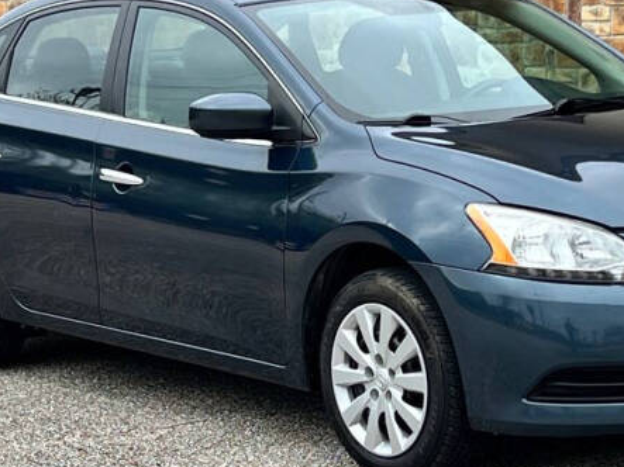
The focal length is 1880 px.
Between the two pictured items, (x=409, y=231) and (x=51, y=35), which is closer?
(x=409, y=231)

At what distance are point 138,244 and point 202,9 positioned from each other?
0.91 metres

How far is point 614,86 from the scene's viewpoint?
7.09 m

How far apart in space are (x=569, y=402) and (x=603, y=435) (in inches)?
11.3

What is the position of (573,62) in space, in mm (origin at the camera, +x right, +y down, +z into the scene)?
(1011, -661, 7237)

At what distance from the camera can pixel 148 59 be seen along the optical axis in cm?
723

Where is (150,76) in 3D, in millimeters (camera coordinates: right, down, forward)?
(-614, -596, 7188)

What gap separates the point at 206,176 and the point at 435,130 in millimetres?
896

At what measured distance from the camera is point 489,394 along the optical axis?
18.7 feet

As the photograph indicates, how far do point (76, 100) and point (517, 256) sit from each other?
2.47 metres

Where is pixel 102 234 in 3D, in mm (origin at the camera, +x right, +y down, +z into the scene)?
(-791, 3, 7141)

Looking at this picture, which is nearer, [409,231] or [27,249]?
[409,231]

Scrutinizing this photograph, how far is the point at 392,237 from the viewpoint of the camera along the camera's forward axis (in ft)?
19.4

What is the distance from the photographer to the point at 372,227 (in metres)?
5.99

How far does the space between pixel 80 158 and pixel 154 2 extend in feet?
2.18

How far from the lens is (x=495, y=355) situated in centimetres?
567

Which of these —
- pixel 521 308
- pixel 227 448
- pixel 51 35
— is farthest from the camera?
pixel 51 35

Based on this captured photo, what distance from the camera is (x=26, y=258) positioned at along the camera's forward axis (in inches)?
300

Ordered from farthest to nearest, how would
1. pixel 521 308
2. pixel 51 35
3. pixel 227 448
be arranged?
pixel 51 35 → pixel 227 448 → pixel 521 308

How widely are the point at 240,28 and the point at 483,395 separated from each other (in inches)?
72.0

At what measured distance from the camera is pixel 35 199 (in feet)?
24.6

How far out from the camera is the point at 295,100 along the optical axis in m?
6.50
